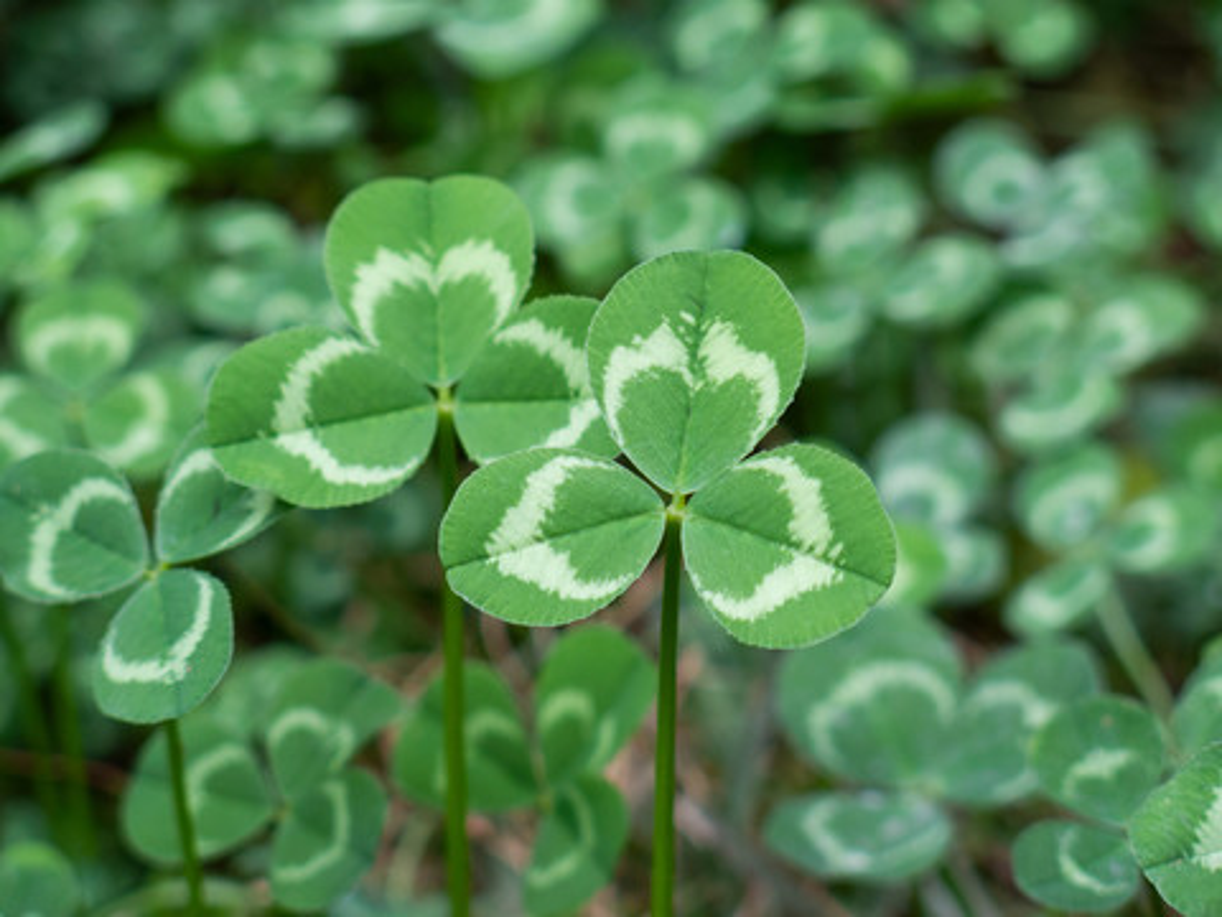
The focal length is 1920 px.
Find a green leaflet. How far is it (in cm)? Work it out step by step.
Pixel: (693, 362)
Opposite edges: (653, 480), (734, 253)
Apparent size = sqrt((734 - 653)**2 + (480 - 253)**2) = 241 px
Real size ~ 1.9 cm
Depth = focal length * real size / apparent size = 1920 * 1.9 / 241 = 15.1 cm
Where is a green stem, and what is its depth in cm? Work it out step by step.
Pixel: (72, 737)
Opposite edges: (59, 607), (85, 857)
Apparent size = sqrt((85 - 59)**2 + (857 - 607)**2) = 251 px
Real size ~ 2.5 cm
Depth = focal length * real size / apparent size = 1920 * 2.5 / 251 = 19.1 cm
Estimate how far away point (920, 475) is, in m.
0.22
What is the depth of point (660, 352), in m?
0.15
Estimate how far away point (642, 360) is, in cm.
14.9
